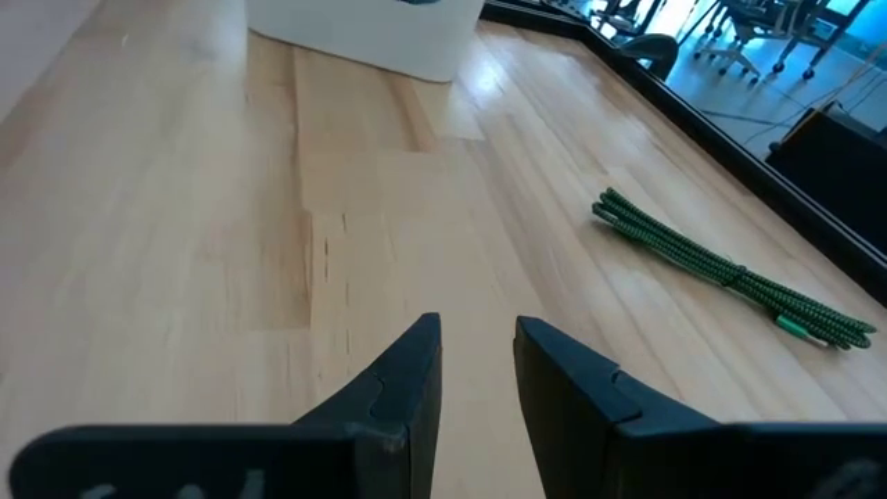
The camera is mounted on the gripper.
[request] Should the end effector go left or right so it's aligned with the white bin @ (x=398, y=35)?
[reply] left
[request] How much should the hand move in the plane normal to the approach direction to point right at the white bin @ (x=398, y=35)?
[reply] left: 1.7 inches, up: 3.6 inches
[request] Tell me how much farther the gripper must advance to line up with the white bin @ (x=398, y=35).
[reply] 11.4 inches
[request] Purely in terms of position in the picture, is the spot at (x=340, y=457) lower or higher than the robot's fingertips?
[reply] lower
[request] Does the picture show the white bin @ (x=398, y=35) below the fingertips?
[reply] no
